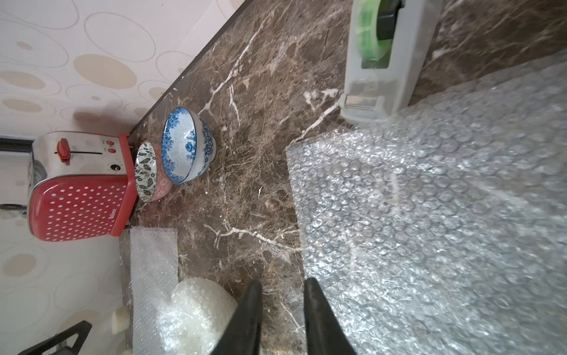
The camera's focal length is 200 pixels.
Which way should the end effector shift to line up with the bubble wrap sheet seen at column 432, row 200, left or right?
right
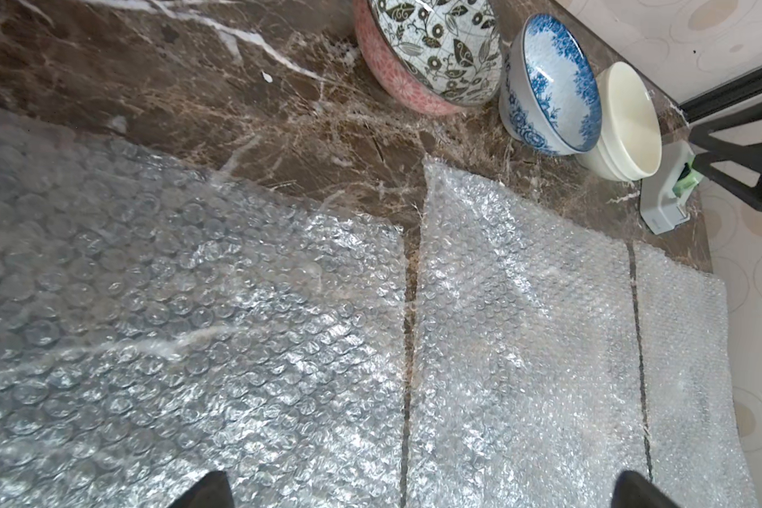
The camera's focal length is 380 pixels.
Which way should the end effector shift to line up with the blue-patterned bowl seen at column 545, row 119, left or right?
right
